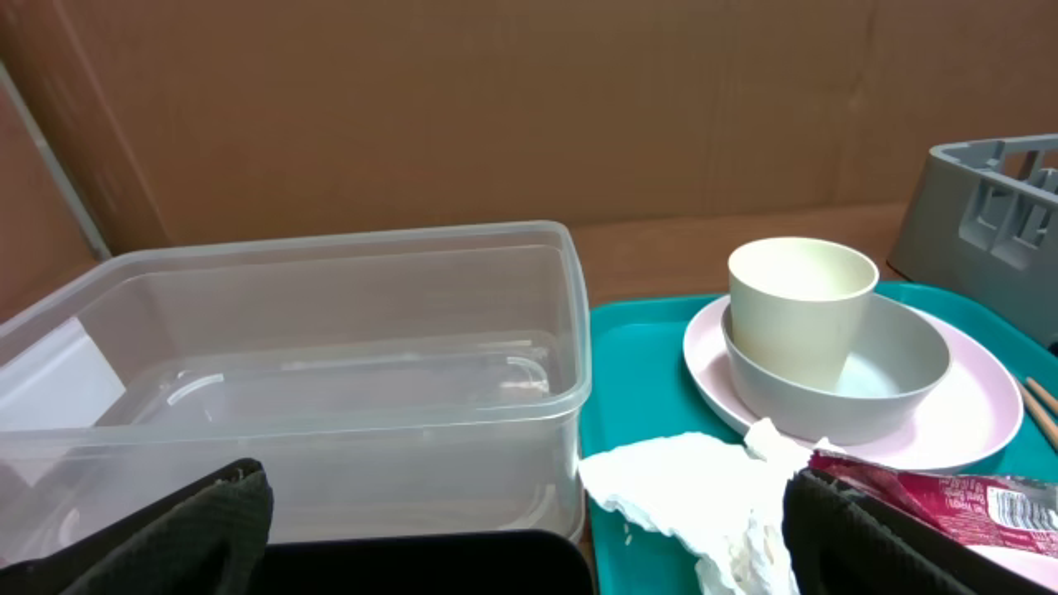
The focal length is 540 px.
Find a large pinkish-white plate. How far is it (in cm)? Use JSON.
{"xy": [964, 423], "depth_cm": 29.7}
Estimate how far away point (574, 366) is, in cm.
23.9
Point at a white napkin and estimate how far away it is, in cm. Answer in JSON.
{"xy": [691, 486], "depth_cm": 25.4}
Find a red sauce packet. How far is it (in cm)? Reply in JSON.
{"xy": [986, 509], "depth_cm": 24.0}
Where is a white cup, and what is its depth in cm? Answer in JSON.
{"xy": [802, 278], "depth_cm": 31.2}
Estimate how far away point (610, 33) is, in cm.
51.0
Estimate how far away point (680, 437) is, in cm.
27.6
